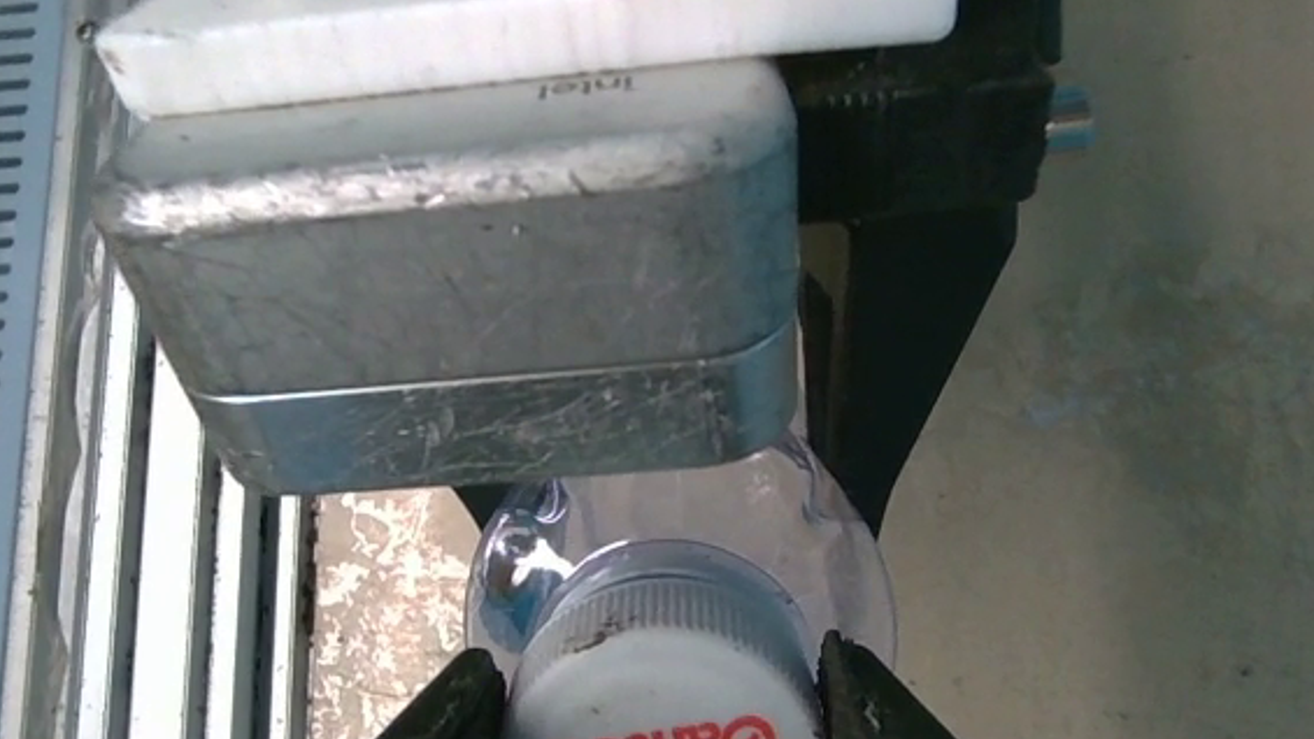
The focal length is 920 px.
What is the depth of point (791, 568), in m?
0.11
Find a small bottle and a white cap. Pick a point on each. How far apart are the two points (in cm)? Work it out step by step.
Small bottle: pixel (657, 610), depth: about 8.4 cm
White cap: pixel (661, 730), depth: about 8.4 cm
Difference across the image: about 1.1 cm
Depth difference = 8.4 - 8.4 = 0.0 cm
Total distance = sqrt(difference across the image^2 + depth difference^2) = sqrt(1.1^2 + 0.0^2) = 1.1 cm
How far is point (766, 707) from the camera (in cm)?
8.3
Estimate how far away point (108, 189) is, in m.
0.05
